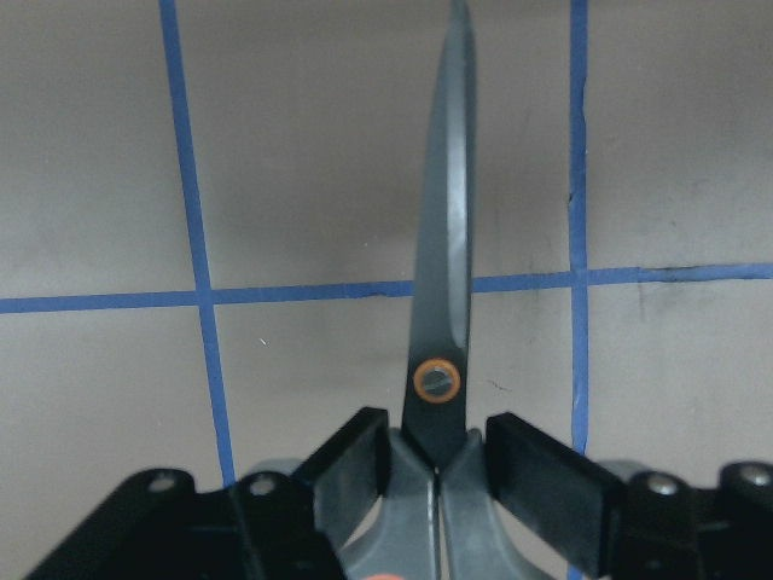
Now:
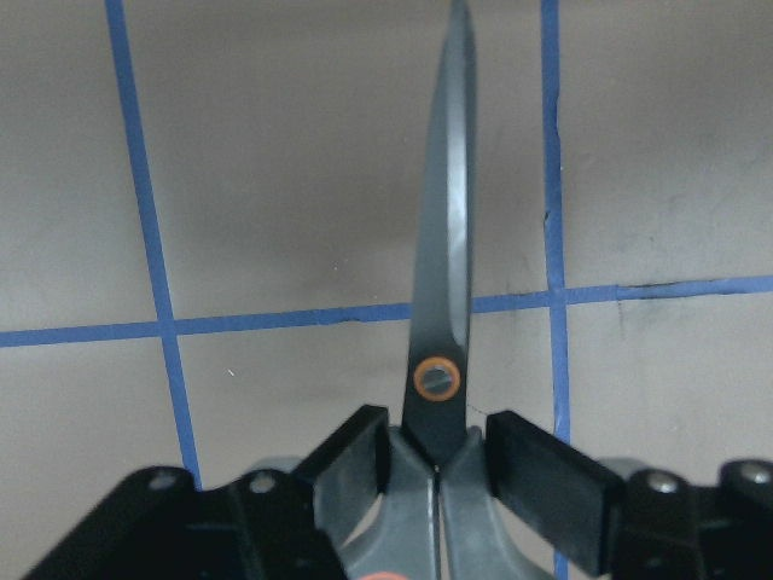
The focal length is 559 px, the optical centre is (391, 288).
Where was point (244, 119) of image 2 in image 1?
[283, 99]
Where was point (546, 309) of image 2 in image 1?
[568, 289]
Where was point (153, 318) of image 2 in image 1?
[192, 287]
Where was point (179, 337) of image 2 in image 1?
[216, 307]
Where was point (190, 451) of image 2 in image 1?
[222, 416]
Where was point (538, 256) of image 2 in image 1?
[561, 237]
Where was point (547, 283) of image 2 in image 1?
[570, 263]
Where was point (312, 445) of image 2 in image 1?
[337, 414]
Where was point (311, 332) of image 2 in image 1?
[340, 305]
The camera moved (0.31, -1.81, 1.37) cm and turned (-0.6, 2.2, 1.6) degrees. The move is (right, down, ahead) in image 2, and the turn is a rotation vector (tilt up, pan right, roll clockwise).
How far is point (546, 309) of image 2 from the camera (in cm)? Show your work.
Same point in image 1: (568, 289)
Lens distortion: small
Corrected for the turn = (568, 289) rotated by (0.6, -2.2, -1.6) degrees = (545, 279)
Shift in y = 279 - 309 = -30 px
Pixels from centre = 279 - 288 = -9 px
Depth = (focal length · move down - pixels from centre · move ahead) / shift = (559 · (-1.81) - (-9) · 1.37) / (-30) = (-1011.79 - (-12.33)) / (-30) = -999.46 / (-30) = 33.3 cm
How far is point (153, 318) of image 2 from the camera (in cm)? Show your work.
Same point in image 1: (192, 287)
Lens distortion: small
Corrected for the turn = (192, 287) rotated by (0.6, -2.2, -1.6) degrees = (167, 287)
Shift in y = 287 - 318 = -31 px
Pixels from centre = 287 - 288 = -1 px
Depth = (focal length · move down - pixels from centre · move ahead) / shift = (559 · (-1.81) - (-1) · 1.37) / (-31) = (-1011.79 - (-1.37)) / (-31) = -1010.42 / (-31) = 32.6 cm
